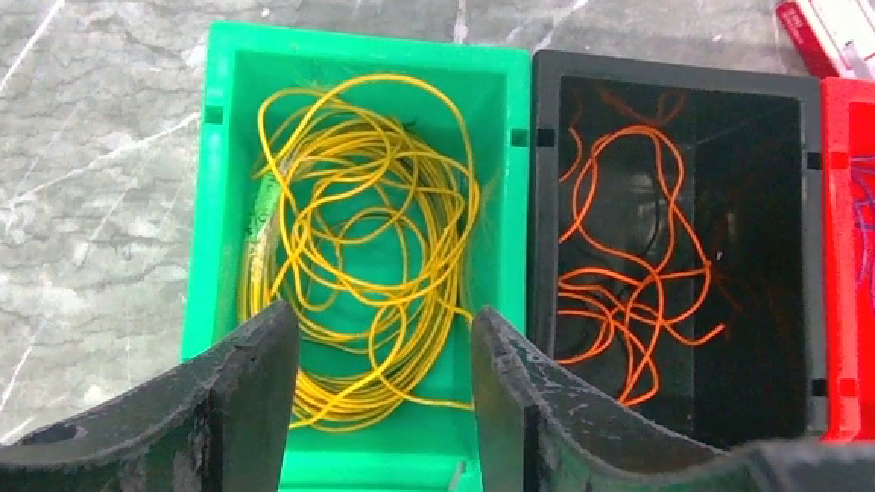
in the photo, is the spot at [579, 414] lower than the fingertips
Yes
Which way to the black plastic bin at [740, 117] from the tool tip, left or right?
Right
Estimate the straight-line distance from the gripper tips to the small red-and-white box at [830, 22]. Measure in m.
0.321 m
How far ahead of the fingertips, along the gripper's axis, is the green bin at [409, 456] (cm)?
1.8 cm
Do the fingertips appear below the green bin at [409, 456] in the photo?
No
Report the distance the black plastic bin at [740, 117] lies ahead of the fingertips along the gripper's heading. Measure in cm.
14.2 cm
